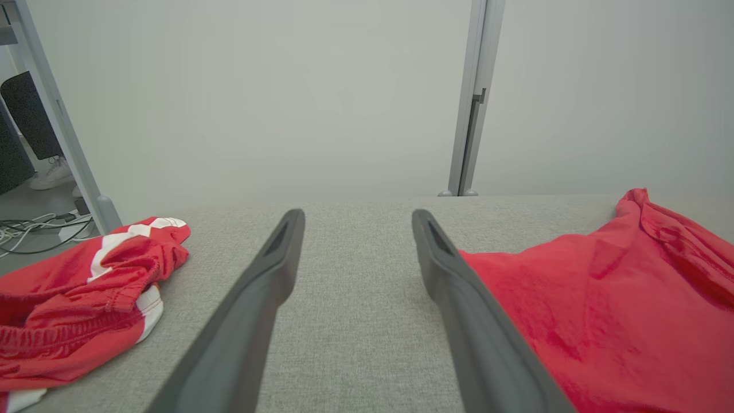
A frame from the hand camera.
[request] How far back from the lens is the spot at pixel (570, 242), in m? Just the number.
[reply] 0.26
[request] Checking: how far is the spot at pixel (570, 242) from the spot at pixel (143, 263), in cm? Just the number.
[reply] 40
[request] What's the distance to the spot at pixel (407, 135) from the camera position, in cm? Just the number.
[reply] 68
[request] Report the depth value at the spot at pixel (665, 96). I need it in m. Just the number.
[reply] 0.64
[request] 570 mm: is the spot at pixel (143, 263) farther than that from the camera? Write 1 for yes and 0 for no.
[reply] 0
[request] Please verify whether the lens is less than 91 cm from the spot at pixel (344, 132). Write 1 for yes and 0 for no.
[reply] 1
